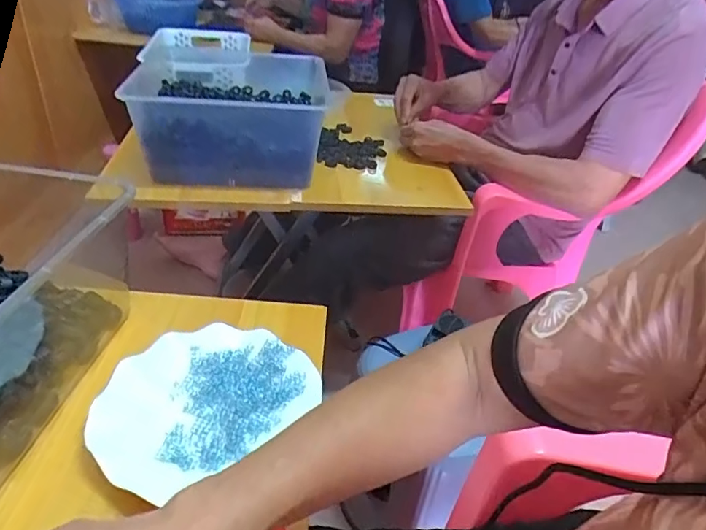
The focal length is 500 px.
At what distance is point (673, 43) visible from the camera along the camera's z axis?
80.2 cm

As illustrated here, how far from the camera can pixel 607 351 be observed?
25.7 cm

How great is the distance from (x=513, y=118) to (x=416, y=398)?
34.43 inches

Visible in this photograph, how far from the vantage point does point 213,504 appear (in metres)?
0.277

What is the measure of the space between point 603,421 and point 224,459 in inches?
11.14

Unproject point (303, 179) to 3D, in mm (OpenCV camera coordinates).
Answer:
(-81, -139, 814)

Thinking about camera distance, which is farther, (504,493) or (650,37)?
(650,37)

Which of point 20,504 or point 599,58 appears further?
point 599,58

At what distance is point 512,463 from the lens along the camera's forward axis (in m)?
0.446

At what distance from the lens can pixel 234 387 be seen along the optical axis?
1.500 ft

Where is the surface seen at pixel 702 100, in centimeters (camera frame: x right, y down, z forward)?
(62.3, -29.3, 89.5)

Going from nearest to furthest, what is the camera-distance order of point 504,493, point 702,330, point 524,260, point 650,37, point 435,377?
point 702,330 → point 435,377 → point 504,493 → point 650,37 → point 524,260

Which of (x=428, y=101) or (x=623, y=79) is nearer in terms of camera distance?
(x=623, y=79)

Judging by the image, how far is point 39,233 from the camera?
3.936 ft

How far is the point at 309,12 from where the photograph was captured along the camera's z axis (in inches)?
61.07

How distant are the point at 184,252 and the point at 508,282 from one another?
2.883 ft

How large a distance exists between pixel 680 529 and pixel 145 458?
357mm

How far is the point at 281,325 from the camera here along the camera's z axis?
1.936 ft

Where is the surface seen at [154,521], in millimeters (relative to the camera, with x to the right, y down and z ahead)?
(-106, 138, 270)

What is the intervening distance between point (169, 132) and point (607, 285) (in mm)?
644

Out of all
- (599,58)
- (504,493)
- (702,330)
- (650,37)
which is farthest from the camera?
(599,58)

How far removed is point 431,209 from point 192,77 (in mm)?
509

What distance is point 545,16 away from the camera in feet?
3.746
